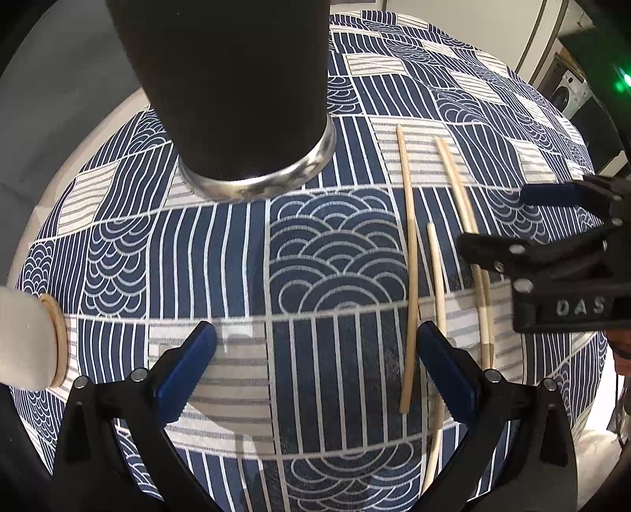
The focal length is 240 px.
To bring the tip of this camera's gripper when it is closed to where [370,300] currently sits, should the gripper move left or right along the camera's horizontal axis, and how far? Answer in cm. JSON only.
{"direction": "right", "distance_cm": 2.8}

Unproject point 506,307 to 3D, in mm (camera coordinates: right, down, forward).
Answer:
(120, 32, 114)

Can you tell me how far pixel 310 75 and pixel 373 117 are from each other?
95 mm

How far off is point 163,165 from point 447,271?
0.211 m

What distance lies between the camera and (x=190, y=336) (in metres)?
0.092

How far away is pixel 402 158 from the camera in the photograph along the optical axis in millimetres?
152

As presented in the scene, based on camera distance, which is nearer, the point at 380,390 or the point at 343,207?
the point at 380,390

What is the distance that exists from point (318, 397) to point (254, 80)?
0.143 meters

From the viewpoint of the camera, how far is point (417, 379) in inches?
4.08

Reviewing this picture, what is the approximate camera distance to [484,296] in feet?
0.385

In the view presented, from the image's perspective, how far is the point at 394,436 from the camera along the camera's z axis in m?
0.093

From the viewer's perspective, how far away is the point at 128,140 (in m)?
0.169

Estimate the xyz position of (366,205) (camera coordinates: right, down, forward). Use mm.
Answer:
(30, -30, 138)

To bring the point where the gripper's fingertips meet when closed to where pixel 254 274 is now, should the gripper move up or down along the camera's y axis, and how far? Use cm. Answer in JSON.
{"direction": "up", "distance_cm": 2.6}

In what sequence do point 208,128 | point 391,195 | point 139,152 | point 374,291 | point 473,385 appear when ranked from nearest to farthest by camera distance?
point 473,385
point 208,128
point 374,291
point 391,195
point 139,152

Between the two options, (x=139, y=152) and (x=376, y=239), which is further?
(x=139, y=152)

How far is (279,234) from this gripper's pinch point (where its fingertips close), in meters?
0.051

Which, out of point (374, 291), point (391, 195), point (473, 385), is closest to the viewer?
point (473, 385)

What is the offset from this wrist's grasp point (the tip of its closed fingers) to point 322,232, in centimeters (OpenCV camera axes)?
(0.4, -4.8, 0.1)

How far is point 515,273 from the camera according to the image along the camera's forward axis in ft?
0.256

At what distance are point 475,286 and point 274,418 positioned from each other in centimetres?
13.1

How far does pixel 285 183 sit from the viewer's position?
138mm

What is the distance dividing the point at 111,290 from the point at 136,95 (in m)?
0.282

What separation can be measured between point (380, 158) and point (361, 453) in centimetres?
17.7

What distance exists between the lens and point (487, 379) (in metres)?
0.060

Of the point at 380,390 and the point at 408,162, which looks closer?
the point at 380,390

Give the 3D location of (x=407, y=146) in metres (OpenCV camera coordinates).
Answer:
(0.069, -0.082, 0.157)
